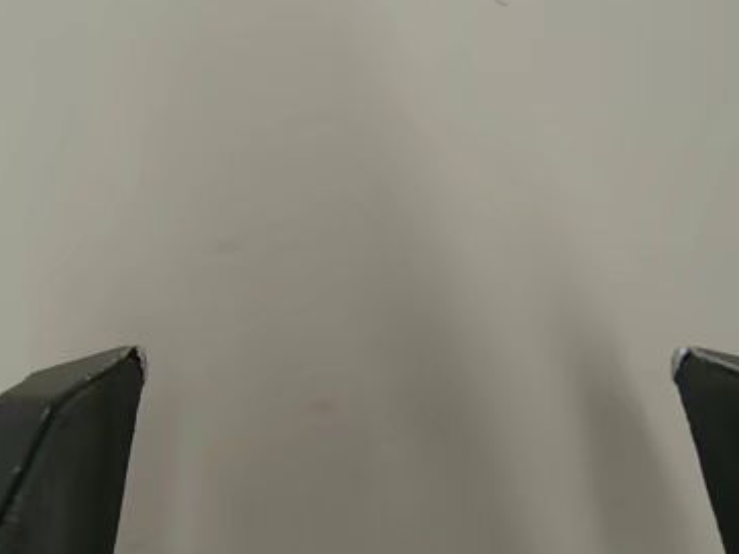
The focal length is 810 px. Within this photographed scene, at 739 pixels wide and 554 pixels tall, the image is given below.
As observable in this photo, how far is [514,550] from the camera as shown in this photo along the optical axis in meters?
0.126

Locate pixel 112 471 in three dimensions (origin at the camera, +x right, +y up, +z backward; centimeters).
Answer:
(-2.9, -2.2, -8.9)

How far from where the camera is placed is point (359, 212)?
0.154 meters

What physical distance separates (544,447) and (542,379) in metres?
0.012

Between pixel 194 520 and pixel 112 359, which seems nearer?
pixel 112 359

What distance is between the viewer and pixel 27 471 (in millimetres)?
65

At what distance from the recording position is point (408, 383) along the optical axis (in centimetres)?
13.8

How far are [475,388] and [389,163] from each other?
4.8cm

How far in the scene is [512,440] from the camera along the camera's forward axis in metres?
0.134

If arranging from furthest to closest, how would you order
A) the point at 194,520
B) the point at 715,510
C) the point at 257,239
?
the point at 257,239 > the point at 194,520 > the point at 715,510

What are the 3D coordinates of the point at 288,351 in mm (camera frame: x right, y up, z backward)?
(-14, -13, -141)

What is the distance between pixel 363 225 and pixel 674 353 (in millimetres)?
60

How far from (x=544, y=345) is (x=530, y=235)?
2.2 centimetres

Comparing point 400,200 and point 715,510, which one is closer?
point 715,510

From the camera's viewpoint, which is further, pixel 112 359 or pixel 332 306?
pixel 332 306

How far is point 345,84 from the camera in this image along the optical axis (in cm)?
16.8

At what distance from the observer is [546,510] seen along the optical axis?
0.128 m

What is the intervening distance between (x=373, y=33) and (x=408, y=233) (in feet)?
0.160

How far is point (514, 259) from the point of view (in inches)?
5.89

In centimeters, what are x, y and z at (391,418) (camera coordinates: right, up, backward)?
(0.4, -2.4, -13.6)

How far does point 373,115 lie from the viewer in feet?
0.540

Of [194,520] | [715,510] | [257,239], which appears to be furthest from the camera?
[257,239]
